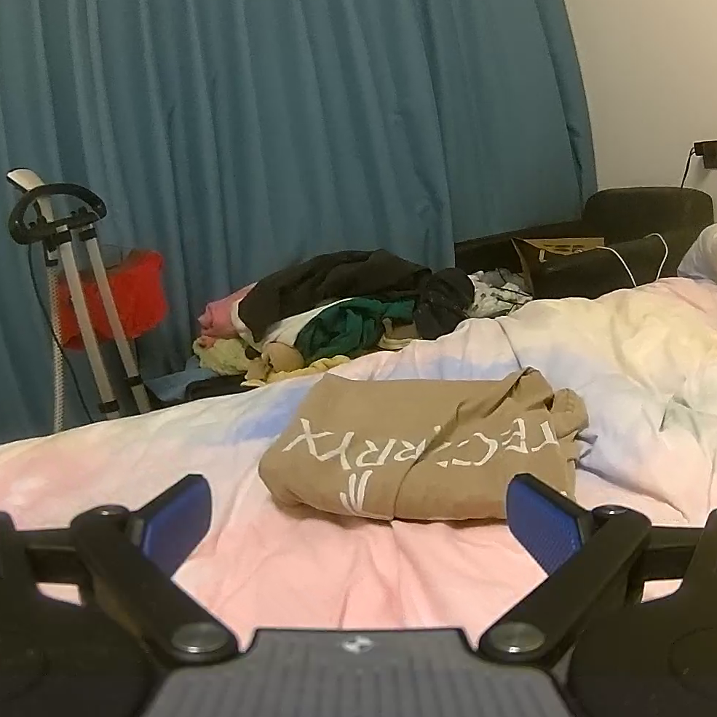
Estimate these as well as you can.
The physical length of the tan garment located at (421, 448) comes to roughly 258 millimeters.
